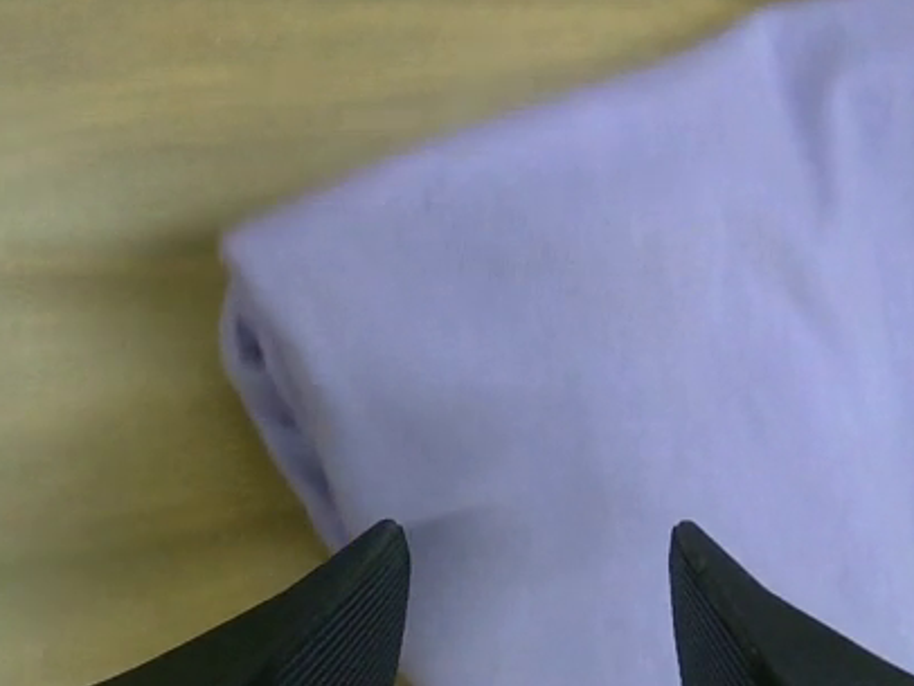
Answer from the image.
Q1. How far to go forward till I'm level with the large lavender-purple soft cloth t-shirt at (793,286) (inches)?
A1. 4 in

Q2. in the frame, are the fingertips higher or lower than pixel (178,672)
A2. Higher

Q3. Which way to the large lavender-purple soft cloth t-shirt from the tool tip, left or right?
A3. Right

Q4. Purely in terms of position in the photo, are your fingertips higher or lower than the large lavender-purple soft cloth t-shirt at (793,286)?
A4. Lower

